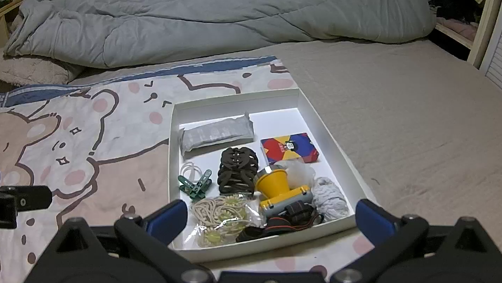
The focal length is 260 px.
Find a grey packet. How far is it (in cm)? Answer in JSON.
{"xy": [217, 134], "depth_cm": 47.4}
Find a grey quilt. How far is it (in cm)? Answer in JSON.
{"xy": [215, 12], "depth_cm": 79.9}
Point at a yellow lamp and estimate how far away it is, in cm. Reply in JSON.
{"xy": [280, 187], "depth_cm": 35.8}
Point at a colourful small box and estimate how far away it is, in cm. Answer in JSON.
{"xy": [289, 151], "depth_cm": 45.4}
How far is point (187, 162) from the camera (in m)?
0.45
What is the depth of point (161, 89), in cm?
60.4
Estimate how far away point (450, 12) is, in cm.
99.3
